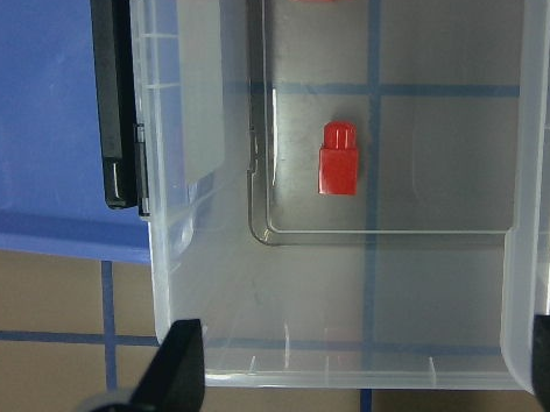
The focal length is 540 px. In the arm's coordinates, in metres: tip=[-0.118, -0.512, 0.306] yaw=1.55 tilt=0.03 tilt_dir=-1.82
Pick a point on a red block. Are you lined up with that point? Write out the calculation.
Red block: at (338, 155)
Where the gripper would land: (350, 170)
Offset right in the image ≈ -0.009 m
Offset up in the image ≈ 0.013 m
Image right, in the arm's axes = (cos(yaw), sin(yaw)) = (cos(1.55), sin(1.55)) = (0.021, 1.000)
Image up, in the arm's axes = (-sin(yaw), cos(yaw)) = (-1.000, 0.021)
Move = offset right * image right + offset up * image up = -0.009 * (0.021, 1.000) + 0.013 * (-1.000, 0.021) = (-0.013, -0.009) m
New position = tip + move = (-0.118, -0.512) + (-0.013, -0.009) = (-0.131, -0.521) m
Length of the move = sqrt((-0.013)^2 + (-0.009)^2) = 0.016 m
Lined up (within 0.02 m)? 0.016 < 0.02, so yes
